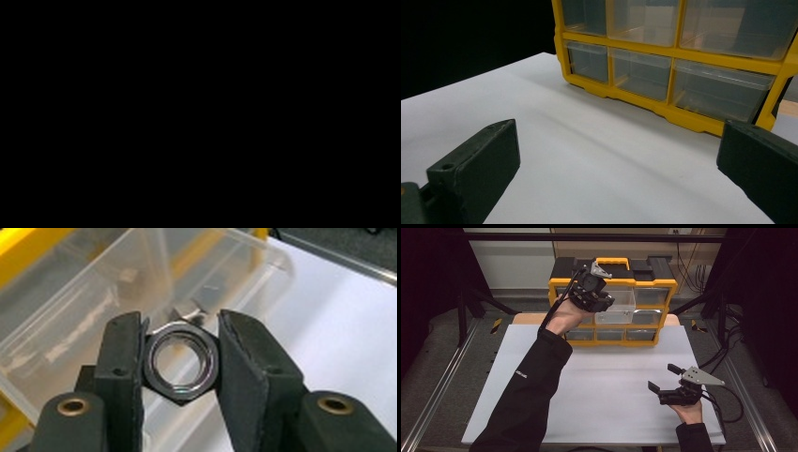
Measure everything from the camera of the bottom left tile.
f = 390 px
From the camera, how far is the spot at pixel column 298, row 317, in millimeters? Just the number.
502
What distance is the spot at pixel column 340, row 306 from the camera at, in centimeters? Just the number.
50.6
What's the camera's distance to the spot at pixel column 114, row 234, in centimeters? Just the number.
22.0
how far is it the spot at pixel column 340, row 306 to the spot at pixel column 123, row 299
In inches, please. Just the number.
14.3
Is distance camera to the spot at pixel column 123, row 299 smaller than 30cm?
Yes.
